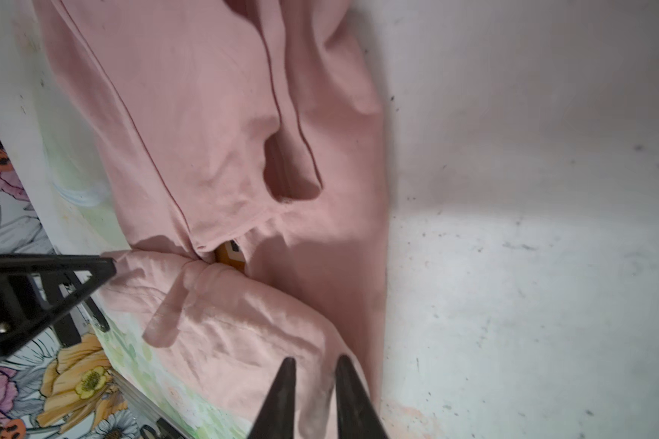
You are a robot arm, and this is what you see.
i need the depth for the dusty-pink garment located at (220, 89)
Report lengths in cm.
11 centimetres
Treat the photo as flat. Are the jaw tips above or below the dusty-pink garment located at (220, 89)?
Below
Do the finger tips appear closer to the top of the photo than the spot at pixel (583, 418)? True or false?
True
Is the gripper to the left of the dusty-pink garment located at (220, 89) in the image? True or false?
False
